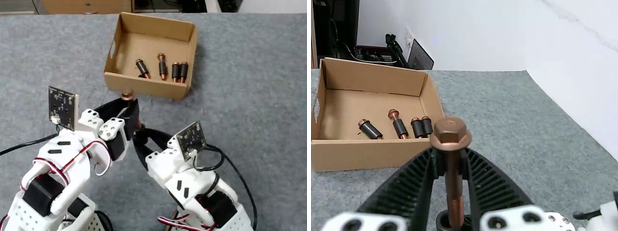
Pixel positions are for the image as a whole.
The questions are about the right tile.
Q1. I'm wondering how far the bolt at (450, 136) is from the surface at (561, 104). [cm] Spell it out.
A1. Sixty-two centimetres.

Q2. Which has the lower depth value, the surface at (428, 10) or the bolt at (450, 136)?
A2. The bolt at (450, 136).

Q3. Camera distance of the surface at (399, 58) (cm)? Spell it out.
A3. One hundred forty-one centimetres.

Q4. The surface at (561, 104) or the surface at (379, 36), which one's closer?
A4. The surface at (561, 104).

